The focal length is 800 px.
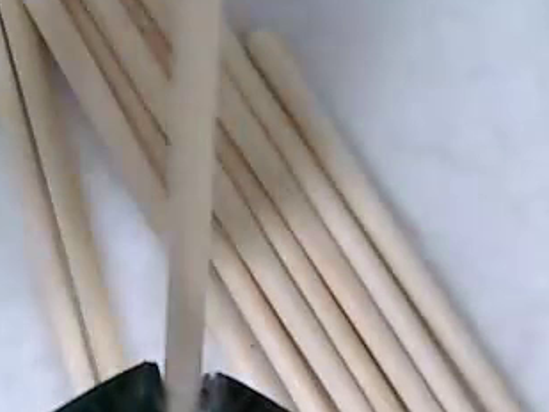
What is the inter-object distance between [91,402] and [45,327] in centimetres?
3.7

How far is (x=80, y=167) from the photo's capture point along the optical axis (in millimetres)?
145

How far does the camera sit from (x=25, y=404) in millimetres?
153

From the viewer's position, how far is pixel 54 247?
0.147m

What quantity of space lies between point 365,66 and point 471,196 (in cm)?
3.3

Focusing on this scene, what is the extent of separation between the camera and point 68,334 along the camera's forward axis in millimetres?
151

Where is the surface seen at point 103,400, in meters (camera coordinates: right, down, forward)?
(-0.026, 0.030, 0.119)

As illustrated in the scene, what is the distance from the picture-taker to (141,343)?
0.508 ft

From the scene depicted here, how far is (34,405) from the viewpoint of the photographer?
15.4 centimetres

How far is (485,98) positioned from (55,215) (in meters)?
0.083

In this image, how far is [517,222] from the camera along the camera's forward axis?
0.529 feet

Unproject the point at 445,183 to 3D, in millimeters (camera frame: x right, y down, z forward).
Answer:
(32, -4, 157)

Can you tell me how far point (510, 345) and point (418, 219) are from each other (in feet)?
0.113

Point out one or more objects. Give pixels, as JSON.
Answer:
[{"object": "single wooden chopstick", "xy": [198, 100]}]

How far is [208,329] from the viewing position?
6.15 inches
